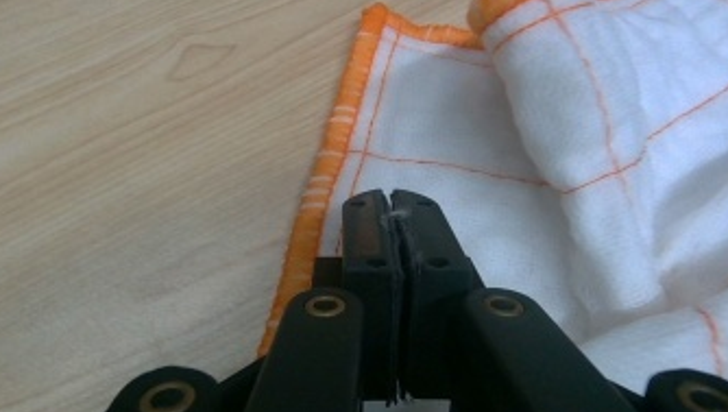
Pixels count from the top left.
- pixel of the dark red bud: Dark red bud not found
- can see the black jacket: Nope
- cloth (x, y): (447, 118)
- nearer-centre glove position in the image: Not in view
